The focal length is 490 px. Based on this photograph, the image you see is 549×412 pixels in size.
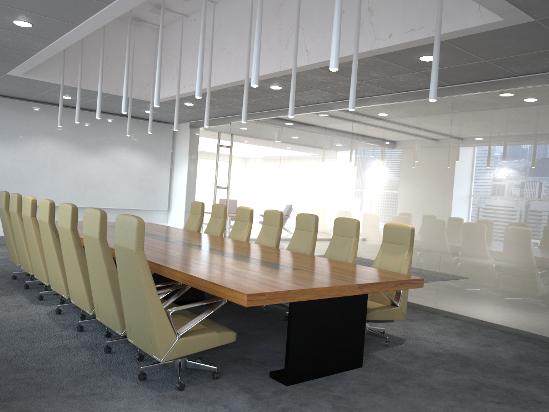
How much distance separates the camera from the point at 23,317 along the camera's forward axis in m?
5.76

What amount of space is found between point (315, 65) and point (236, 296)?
13.7 ft

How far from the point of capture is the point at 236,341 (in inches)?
215

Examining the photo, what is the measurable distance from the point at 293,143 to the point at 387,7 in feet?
15.3

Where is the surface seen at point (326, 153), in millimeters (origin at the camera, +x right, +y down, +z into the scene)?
(1008, -1014, 9574)

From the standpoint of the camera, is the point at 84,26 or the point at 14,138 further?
the point at 14,138

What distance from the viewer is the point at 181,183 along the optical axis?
14.0 meters

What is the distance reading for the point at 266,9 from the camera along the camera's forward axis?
767cm

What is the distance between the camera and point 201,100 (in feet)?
33.9

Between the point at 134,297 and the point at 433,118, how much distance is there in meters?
5.67

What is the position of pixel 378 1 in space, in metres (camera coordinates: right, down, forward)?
(1.26, -2.47, 5.96)

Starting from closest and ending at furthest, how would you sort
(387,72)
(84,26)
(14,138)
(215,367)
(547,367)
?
(215,367), (547,367), (84,26), (387,72), (14,138)

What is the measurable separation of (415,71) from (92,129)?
29.3 ft

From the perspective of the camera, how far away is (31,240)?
21.1 feet

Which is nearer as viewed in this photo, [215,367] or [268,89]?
[215,367]

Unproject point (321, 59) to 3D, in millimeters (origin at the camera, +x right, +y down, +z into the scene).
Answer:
(636, -1986, 6682)

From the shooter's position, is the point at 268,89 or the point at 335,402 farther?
the point at 268,89

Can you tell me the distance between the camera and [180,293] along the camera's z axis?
4616 millimetres

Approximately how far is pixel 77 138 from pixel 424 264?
30.1ft

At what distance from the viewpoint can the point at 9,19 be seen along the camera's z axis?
587 cm

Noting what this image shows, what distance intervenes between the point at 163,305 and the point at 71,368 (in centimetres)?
94

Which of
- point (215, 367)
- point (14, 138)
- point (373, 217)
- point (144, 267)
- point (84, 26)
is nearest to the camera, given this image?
point (144, 267)

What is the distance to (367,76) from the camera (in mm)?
7342
